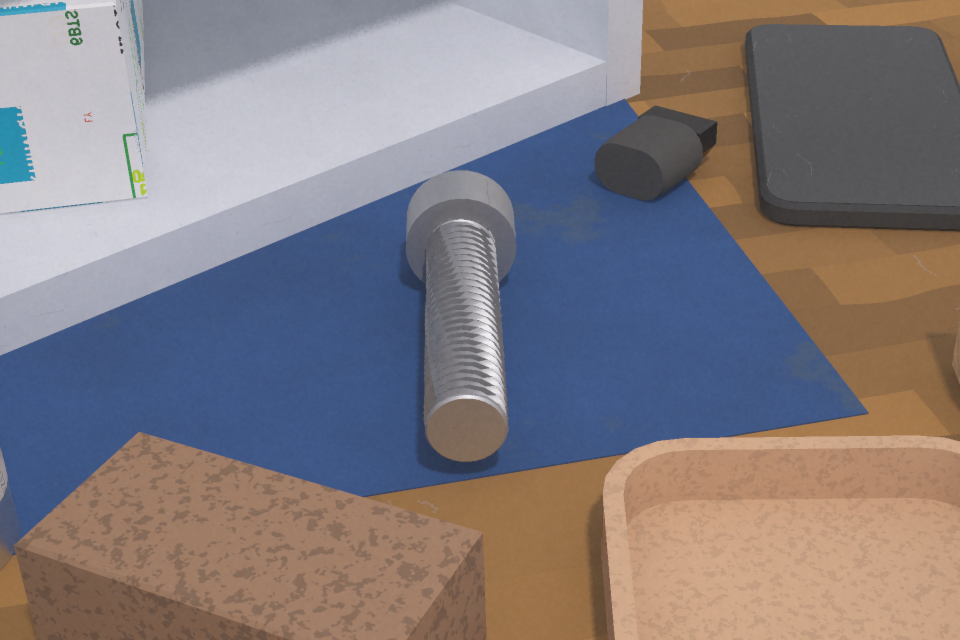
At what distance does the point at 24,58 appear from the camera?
411 mm

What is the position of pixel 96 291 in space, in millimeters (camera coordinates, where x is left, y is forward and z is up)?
(107, 414, 8)

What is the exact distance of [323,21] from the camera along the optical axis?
0.560 m

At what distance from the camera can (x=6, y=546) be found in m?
0.328

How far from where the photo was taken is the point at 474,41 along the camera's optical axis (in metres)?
0.539

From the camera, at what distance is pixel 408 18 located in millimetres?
561

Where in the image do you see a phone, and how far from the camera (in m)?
(855,126), 0.490 m

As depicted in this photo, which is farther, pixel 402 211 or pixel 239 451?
pixel 402 211

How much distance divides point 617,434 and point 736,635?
2.94 inches

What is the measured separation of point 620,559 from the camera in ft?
0.984

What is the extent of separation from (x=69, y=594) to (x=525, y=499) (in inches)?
4.23

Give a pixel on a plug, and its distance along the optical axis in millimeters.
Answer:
(654, 152), 457 millimeters

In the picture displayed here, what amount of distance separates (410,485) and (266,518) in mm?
64

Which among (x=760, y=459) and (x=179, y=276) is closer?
(x=760, y=459)

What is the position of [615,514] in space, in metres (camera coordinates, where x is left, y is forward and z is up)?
(-0.029, 0.312, -0.041)

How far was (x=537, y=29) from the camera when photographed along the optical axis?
0.541m

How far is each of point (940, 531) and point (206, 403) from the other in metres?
0.182

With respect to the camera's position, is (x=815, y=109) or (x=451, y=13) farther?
(x=451, y=13)

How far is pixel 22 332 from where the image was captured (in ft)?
1.322
